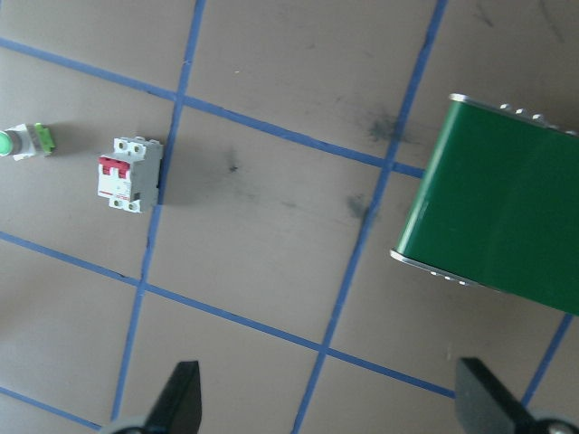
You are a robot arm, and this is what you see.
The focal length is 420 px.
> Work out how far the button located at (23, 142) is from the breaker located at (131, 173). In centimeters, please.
14.6
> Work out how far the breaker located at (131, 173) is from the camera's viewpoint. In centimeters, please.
43.2
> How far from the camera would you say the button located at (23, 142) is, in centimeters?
46.8
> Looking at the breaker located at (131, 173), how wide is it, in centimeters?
7.0
